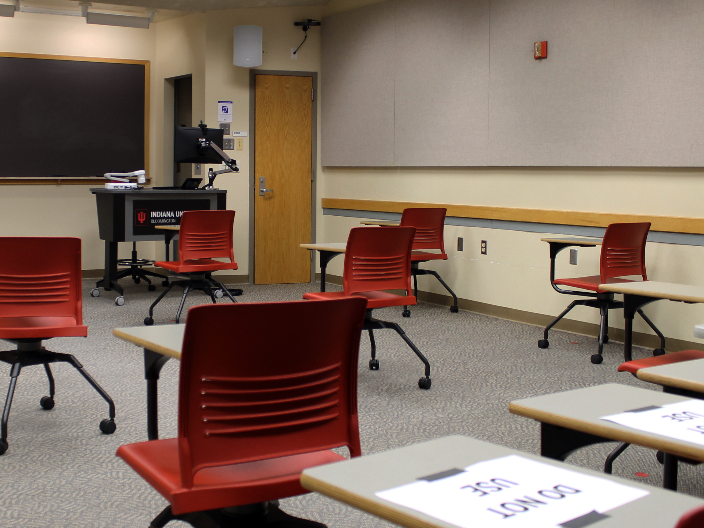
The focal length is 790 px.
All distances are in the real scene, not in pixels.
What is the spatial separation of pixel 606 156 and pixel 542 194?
2.24ft

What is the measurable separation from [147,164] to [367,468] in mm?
8280

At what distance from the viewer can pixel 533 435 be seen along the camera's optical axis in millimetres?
3462

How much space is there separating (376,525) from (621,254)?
10.3ft

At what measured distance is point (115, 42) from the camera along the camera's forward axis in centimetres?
871

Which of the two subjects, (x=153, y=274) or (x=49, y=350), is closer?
(x=49, y=350)

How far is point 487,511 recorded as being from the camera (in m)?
0.97

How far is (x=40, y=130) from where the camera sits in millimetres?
8293

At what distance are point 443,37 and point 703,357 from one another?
4.83 meters

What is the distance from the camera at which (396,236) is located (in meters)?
4.25

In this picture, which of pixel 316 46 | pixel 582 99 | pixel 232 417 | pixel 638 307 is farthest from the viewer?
pixel 316 46

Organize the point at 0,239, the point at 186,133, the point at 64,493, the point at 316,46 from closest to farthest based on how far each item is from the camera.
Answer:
1. the point at 64,493
2. the point at 0,239
3. the point at 186,133
4. the point at 316,46

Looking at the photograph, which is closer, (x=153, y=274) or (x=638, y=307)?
(x=638, y=307)

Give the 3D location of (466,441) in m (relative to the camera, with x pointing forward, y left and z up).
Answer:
(1.27, -0.18, -0.29)

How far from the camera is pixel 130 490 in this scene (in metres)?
2.80

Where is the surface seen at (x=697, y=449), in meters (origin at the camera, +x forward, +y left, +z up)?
(1.22, -0.53, -0.28)

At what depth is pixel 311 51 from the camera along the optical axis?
8.46 meters

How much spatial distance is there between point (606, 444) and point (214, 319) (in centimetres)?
241

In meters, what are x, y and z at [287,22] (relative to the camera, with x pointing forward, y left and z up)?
(8.32, 0.68, 2.54)

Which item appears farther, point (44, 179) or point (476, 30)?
point (44, 179)

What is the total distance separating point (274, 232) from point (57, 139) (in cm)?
250

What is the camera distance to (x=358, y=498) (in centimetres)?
101

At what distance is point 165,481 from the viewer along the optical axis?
1714mm
